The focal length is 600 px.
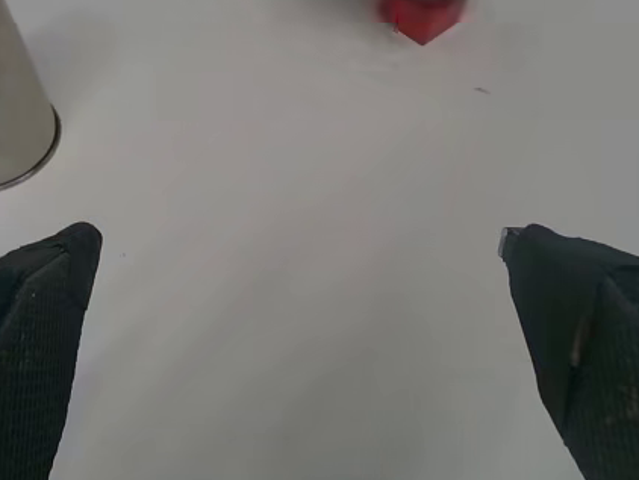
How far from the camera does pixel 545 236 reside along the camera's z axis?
3.78 inches

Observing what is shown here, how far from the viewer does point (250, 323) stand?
20.3cm

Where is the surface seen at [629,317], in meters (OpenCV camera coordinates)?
(0.035, 0.009, 0.073)

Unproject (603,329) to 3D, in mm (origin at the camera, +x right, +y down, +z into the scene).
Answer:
(34, 11, 78)

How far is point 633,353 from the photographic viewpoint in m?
0.073

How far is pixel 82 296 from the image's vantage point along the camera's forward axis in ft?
0.301

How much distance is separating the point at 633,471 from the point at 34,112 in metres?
0.228

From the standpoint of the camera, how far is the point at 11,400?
66 millimetres

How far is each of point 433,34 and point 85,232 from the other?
24.6 cm

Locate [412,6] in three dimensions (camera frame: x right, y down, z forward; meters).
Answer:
(0.045, -0.114, 0.289)

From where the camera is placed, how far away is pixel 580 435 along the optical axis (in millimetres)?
84

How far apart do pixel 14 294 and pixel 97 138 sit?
197mm

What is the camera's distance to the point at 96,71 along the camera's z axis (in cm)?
26.9

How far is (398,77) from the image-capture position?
0.286 meters

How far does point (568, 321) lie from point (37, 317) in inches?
2.75

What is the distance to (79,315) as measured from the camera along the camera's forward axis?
9.0 cm
